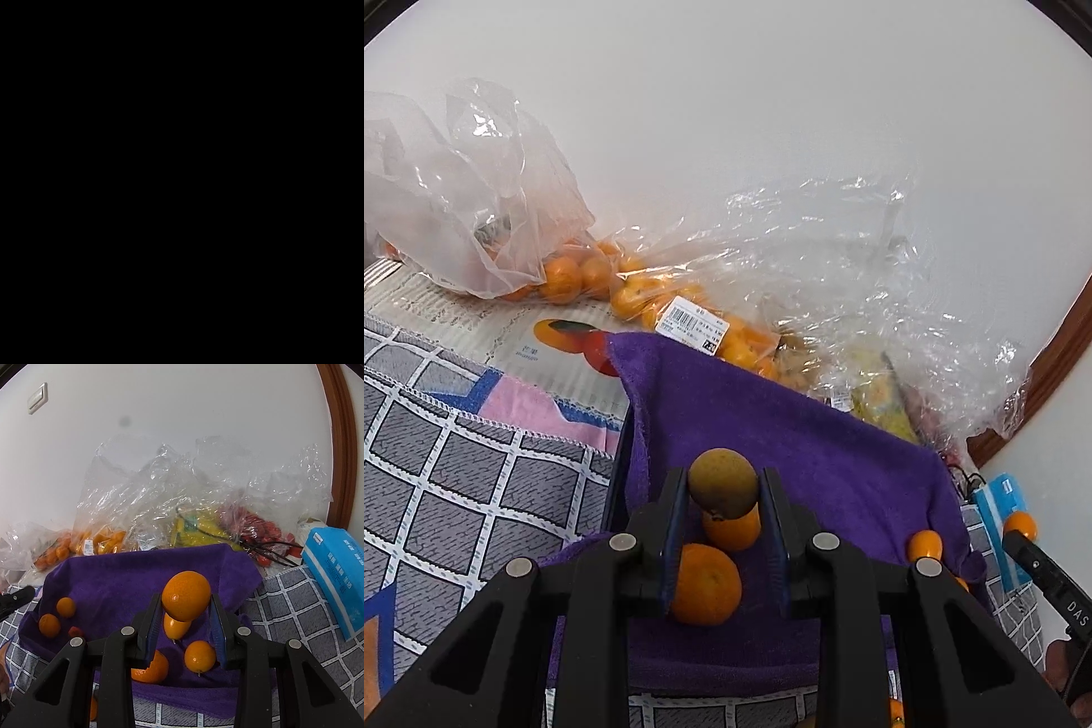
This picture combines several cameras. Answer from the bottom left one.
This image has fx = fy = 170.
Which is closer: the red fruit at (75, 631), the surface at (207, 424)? red fruit at (75, 631)
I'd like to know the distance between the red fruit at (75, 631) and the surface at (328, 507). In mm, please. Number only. 641
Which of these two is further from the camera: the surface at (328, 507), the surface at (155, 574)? surface at (328, 507)
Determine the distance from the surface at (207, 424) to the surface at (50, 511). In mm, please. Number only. 508
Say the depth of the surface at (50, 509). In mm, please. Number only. 421
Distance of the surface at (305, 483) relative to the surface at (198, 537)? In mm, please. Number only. 239
